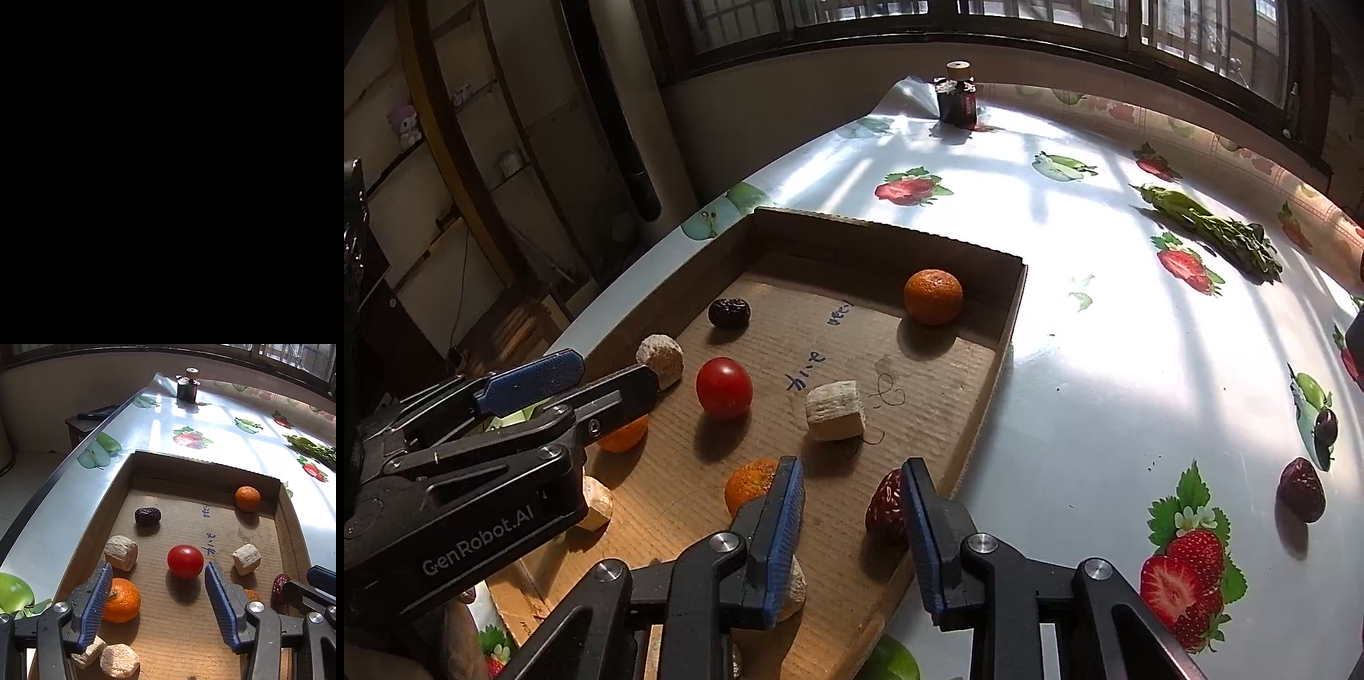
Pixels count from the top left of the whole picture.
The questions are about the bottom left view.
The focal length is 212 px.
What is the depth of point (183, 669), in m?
0.13
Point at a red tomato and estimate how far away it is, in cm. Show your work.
Location: (185, 562)
Opposite edges: (181, 579), (189, 545)
Size in the image = sqrt((189 - 181)**2 + (579 - 545)**2) = 35 px
Physical size ~ 3.0 cm
Depth = focal length * physical size / size in the image = 212 * 3.0 / 35 = 18.2 cm
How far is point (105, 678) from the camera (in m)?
0.12
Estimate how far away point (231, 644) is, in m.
0.06
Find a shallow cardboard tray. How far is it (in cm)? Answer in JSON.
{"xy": [204, 473], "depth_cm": 26.2}
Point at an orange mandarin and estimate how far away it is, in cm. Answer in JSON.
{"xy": [122, 600], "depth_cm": 14.1}
